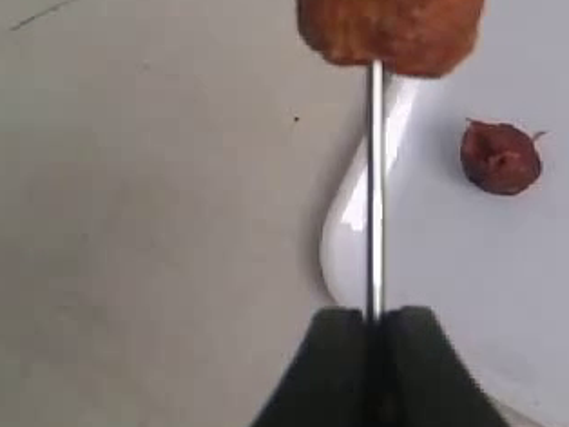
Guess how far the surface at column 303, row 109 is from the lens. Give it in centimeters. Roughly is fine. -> about 36 centimeters
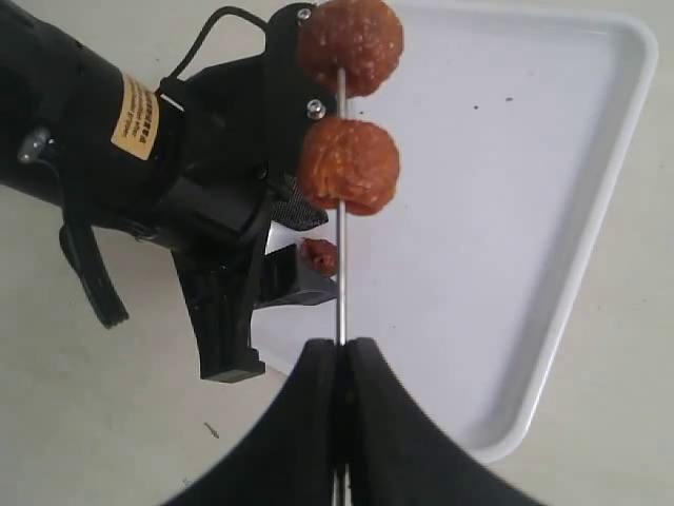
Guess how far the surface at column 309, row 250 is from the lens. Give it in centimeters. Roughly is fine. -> about 30 centimeters
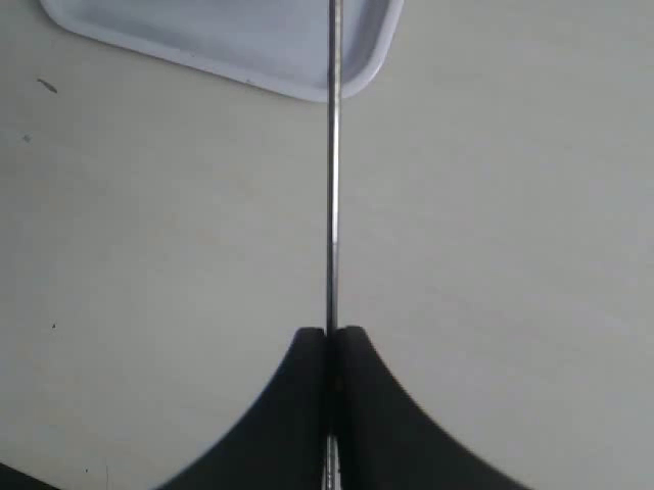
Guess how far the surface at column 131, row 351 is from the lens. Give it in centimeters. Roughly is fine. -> about 28 centimeters
